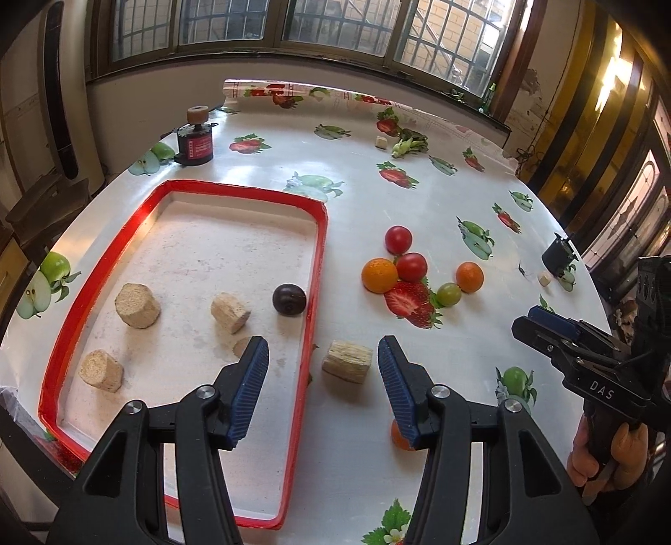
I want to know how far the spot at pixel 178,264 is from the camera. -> The spot at pixel 178,264 has a depth from the camera of 22.6 cm.
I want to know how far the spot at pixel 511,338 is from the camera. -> The spot at pixel 511,338 has a depth from the camera of 24.6 cm.
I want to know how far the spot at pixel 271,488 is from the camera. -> The spot at pixel 271,488 has a depth from the camera of 12.9 cm.
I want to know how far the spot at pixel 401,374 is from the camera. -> The spot at pixel 401,374 has a depth from the camera of 8.8 cm.
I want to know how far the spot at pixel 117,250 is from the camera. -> The spot at pixel 117,250 has a depth from the camera of 19.8 cm.
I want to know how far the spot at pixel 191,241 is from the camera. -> The spot at pixel 191,241 has a depth from the camera of 24.6 cm.
